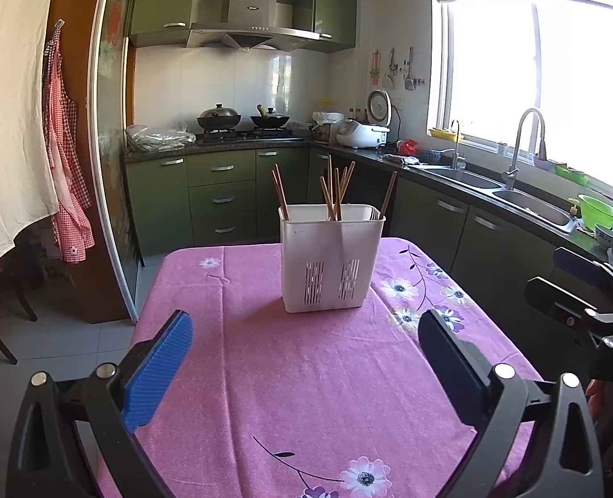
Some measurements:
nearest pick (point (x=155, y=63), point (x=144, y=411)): point (x=144, y=411)
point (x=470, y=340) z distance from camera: 366 mm
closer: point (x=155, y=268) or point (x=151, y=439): point (x=151, y=439)
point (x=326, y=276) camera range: 396 mm
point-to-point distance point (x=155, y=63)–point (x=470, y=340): 2393 mm
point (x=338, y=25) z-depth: 1643 mm
